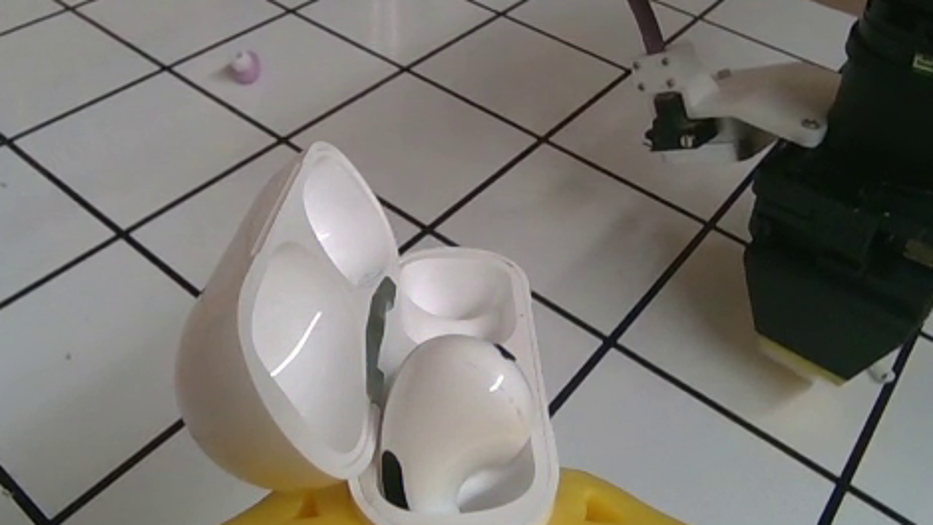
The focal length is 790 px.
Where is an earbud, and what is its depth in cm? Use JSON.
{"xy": [460, 406], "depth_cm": 7.6}
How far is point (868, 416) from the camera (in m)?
0.314
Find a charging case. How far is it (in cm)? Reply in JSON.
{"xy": [305, 323], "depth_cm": 8.2}
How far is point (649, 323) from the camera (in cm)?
34.2
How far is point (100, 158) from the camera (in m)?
0.399
